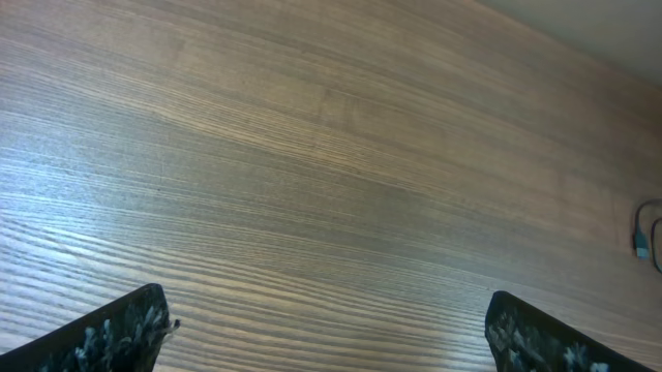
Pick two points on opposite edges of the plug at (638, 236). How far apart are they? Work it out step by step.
True size ≈ 5.0 cm
Edges: (637, 225), (642, 258)
Apparent size = sqrt((642 - 637)^2 + (258 - 225)^2) = 33 px
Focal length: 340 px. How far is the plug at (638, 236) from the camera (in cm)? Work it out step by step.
Depth = focal length * true size / apparent size = 340 * 5.0 / 33 = 51.5 cm
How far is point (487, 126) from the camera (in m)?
0.476
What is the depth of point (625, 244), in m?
0.493
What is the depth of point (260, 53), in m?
0.389
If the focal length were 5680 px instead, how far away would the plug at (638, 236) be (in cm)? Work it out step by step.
Depth = focal length * true size / apparent size = 5680 * 5.0 / 33 = 860.6 cm
